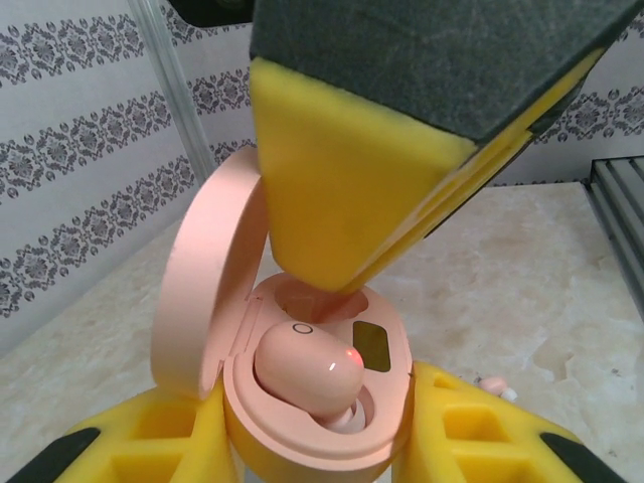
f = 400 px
Tell me how far into the scene pixel <56, 76> sits, measured from the camera.
[a] 41.8 inches
[b] 23.5 inches
[c] 7.5 inches
[d] 13.2 inches
Answer: b
Verify: the pocket @ <332, 302> has smaller depth from the camera than the open pink charging case @ <302, 448>.
[a] Yes
[b] No
Answer: b
In the actual world, the seated pink earbud @ <307, 370> is how far from the pocket @ <332, 302>?
[a] 1.5 inches
[b] 2.9 inches
Answer: a
